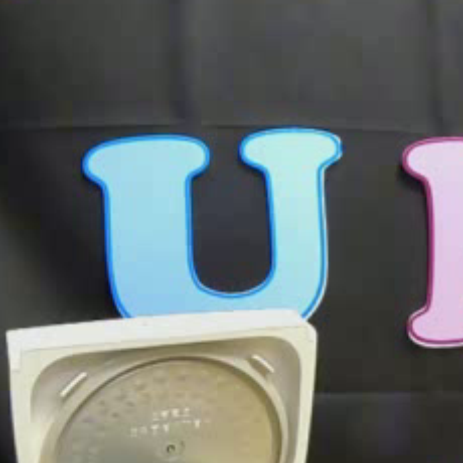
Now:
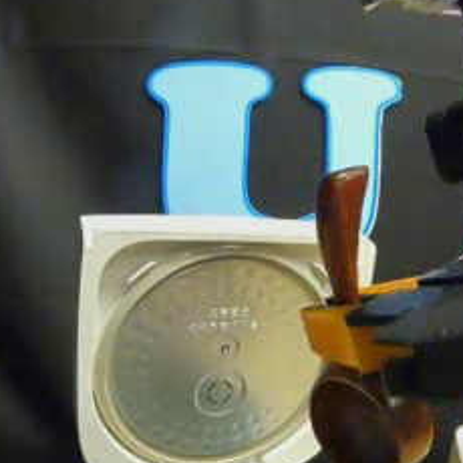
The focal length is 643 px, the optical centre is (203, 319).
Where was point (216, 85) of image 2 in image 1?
[153, 161]
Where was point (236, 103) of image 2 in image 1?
[175, 178]
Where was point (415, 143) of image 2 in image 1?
[360, 200]
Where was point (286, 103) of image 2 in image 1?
[225, 173]
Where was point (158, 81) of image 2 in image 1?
[94, 161]
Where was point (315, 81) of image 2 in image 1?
[252, 147]
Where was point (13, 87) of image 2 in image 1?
out of view
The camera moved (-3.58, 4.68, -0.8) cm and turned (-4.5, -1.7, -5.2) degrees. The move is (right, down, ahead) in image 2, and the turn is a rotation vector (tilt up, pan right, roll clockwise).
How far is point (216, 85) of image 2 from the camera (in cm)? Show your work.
Same point in image 1: (153, 161)
Lens distortion: too large to triangulate
Estimated depth ≈ 78.2 cm
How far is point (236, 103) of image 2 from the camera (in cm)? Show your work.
Same point in image 1: (175, 178)
Lens distortion: too large to triangulate
Estimated depth ≈ 78.5 cm
